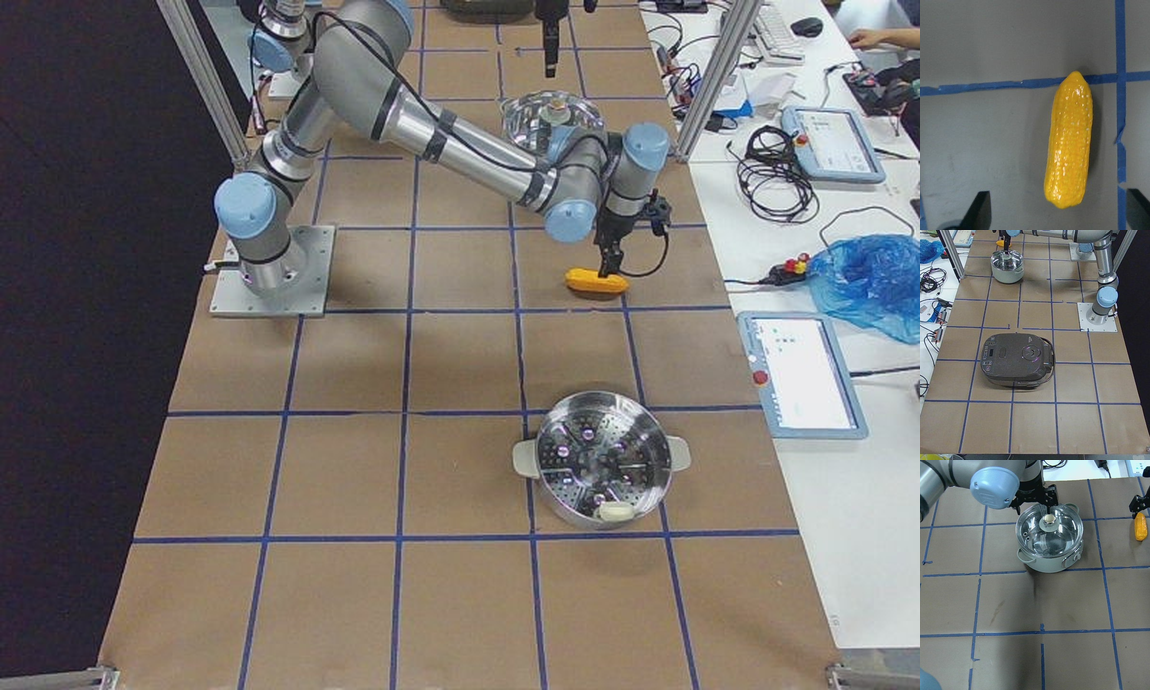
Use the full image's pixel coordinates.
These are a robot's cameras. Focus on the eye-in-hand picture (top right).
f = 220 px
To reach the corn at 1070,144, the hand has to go right.
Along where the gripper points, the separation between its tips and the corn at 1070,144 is 4.7 centimeters.
